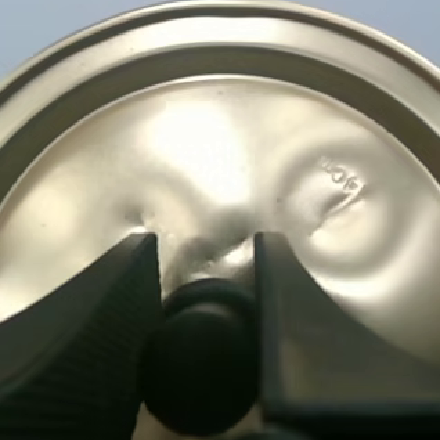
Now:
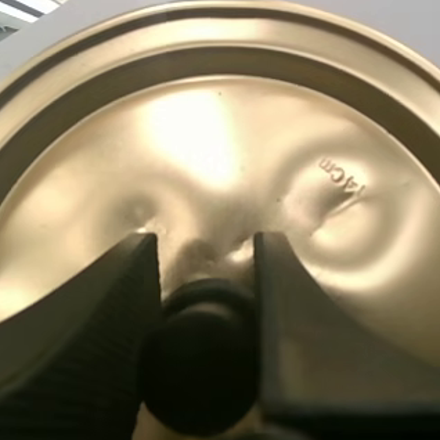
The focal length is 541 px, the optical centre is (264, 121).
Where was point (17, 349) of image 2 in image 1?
on the gripper
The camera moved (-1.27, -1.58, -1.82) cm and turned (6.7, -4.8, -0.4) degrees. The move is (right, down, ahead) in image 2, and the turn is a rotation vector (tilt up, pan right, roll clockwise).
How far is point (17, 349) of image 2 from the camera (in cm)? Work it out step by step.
In image 1: it moves with the camera, so can't triangulate
Depth by eye ≈ 7.5 cm
